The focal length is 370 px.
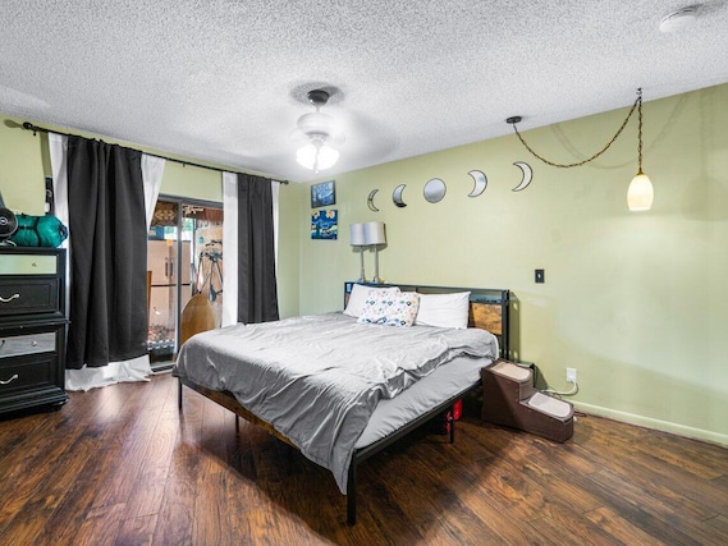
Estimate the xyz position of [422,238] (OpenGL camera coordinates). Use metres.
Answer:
(0.63, 0.38, -4.09)

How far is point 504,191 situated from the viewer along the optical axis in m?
3.52

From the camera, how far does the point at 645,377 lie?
290cm

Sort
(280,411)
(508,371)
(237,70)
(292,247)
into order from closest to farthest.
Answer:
(280,411) → (237,70) → (508,371) → (292,247)

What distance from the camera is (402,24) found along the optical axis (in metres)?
1.98

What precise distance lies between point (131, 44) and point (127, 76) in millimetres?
408

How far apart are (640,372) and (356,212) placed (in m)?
3.19

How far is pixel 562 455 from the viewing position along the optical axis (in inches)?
95.5

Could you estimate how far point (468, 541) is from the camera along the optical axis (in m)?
1.67

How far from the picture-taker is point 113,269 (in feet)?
11.6

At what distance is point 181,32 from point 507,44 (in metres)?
1.82

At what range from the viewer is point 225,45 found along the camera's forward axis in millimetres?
2110

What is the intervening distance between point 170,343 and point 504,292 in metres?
3.83

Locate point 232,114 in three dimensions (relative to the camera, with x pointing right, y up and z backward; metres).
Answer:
(-1.09, 1.31, -3.03)

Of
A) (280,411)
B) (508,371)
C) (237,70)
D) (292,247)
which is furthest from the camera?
(292,247)

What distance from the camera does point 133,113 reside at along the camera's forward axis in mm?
2971

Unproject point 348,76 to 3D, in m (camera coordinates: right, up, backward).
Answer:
(-0.11, 1.30, -2.45)

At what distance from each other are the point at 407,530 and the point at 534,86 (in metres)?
2.81

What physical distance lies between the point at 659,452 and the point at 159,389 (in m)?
3.97

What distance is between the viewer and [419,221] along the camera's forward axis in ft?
13.5

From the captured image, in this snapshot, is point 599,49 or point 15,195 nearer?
point 599,49

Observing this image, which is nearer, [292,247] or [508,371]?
[508,371]

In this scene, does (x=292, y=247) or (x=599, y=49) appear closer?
(x=599, y=49)
